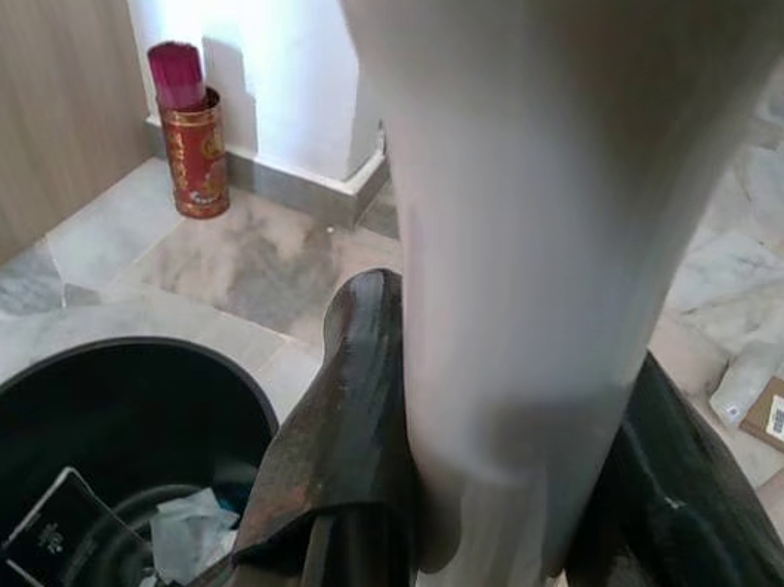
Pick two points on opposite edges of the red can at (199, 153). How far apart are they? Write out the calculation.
True size: about 9.4 cm
Edges: (167, 157), (223, 151)
Size in the image = sqrt((223 - 167)^2 + (157 - 151)^2) = 56 px
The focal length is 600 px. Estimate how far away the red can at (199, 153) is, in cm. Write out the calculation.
Depth = focal length * true size / size in the image = 600 * 9.4 / 56 = 100.7 cm
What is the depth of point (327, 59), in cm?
97.7
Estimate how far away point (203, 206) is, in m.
1.108
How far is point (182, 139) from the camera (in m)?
1.003
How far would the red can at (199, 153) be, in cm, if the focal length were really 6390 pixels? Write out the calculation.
Depth = focal length * true size / size in the image = 6390 * 9.4 / 56 = 1072.6 cm
